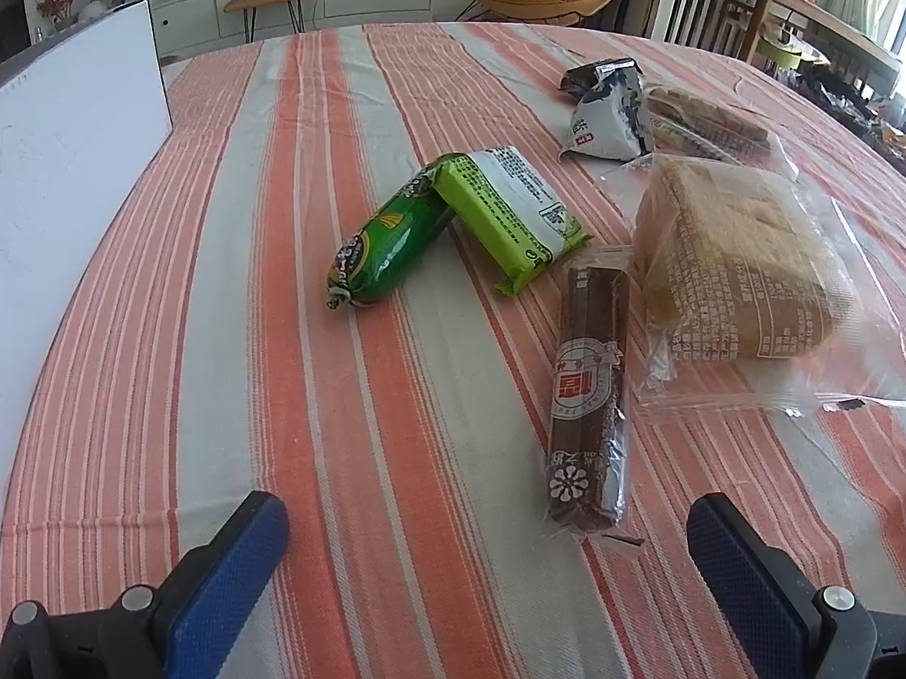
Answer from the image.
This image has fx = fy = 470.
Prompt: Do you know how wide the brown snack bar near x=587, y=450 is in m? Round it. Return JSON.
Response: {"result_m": 0.02}

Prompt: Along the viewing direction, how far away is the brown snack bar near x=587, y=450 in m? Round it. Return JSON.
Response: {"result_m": 0.11}

